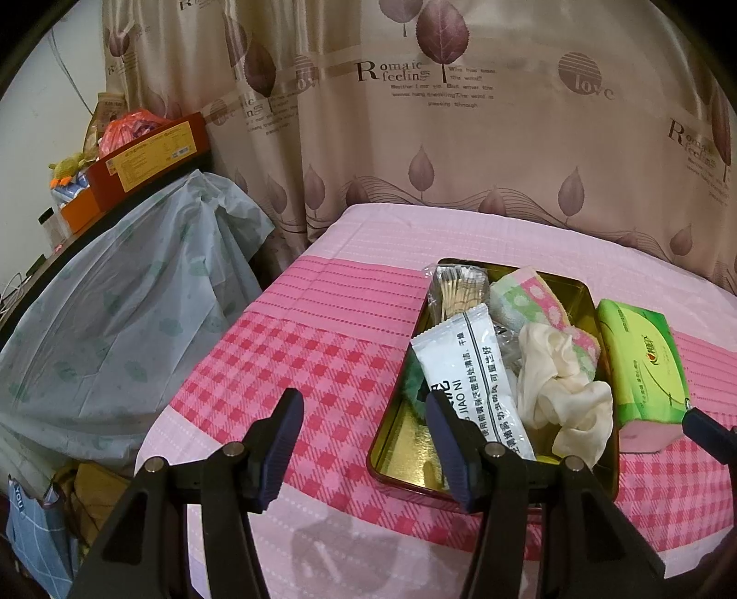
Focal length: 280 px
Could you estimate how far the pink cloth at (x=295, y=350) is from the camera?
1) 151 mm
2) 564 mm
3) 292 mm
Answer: 3)
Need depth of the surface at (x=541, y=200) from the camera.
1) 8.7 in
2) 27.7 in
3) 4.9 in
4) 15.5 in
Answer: 4)
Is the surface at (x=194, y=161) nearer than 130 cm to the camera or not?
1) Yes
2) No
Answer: 1)
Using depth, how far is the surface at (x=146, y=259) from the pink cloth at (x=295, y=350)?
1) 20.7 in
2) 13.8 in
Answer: 1)
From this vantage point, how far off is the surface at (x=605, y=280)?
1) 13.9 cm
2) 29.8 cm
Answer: 2)
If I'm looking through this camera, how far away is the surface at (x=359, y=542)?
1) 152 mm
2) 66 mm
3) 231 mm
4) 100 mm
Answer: 1)
